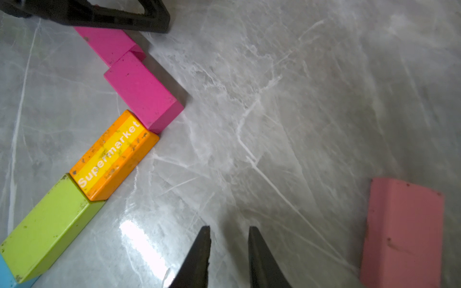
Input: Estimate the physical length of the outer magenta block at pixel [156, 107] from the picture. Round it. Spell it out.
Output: Six centimetres
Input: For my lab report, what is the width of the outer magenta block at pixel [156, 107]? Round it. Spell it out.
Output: Three centimetres
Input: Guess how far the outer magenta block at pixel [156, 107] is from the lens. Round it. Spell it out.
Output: Twelve centimetres
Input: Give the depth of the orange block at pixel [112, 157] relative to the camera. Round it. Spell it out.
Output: Eleven centimetres
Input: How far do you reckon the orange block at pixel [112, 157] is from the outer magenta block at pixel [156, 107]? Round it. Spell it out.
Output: Four centimetres
